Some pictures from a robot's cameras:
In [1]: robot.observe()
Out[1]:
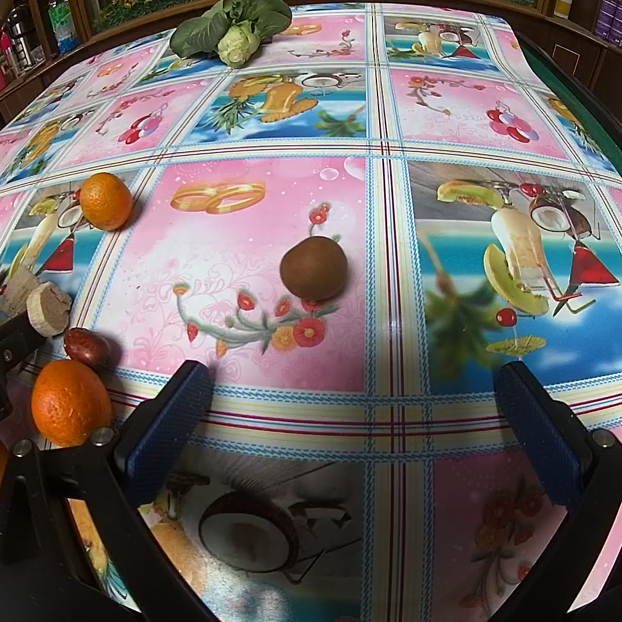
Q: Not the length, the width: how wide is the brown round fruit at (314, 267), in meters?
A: 0.025 meters.
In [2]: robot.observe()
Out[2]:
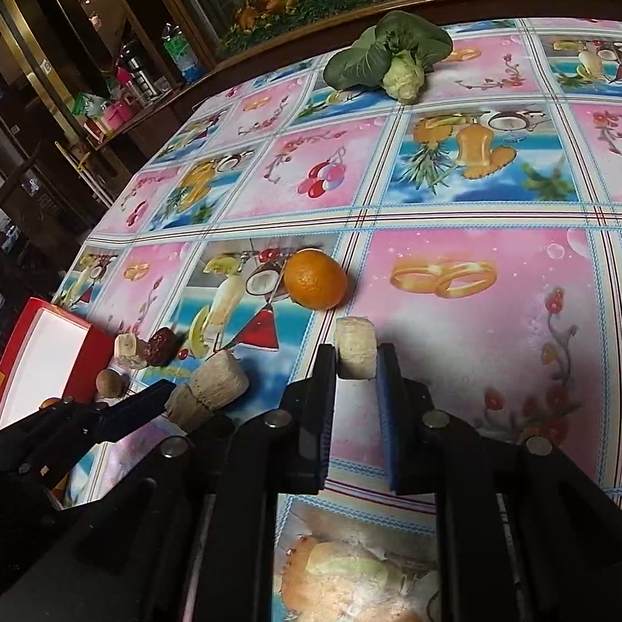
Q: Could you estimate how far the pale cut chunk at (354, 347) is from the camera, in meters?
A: 0.120 meters.
